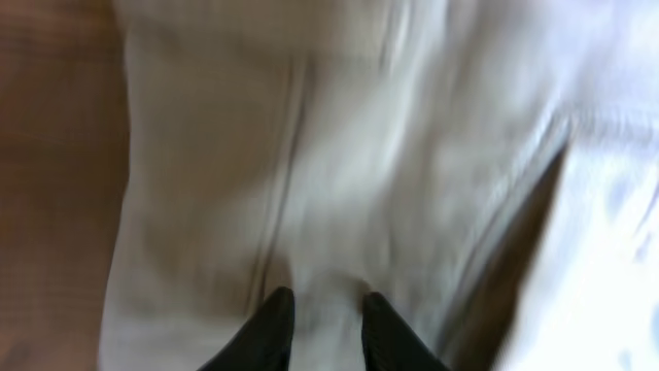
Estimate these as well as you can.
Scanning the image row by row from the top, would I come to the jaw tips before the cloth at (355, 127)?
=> no
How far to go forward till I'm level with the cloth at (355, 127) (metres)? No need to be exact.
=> 0.02 m
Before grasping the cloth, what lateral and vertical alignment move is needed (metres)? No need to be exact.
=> 0.01 m right, 0.05 m up
